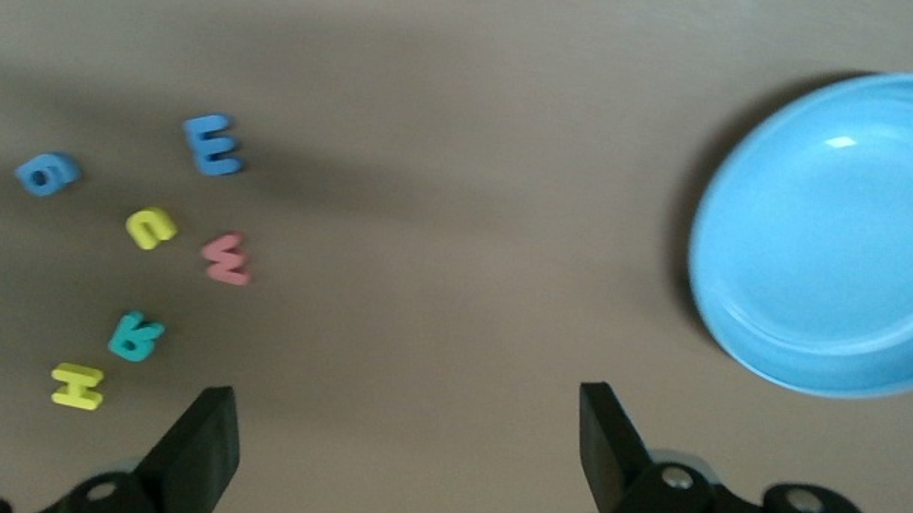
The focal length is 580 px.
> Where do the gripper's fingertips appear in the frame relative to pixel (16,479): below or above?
In the frame, the gripper's fingertips are above pixel (16,479).
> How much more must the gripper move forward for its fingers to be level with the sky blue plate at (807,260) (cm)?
Roughly 18.7 cm.
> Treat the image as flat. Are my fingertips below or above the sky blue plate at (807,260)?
In the image, the fingertips are below the sky blue plate at (807,260).
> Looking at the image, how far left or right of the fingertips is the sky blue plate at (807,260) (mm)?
Maybe 232 mm to the right.
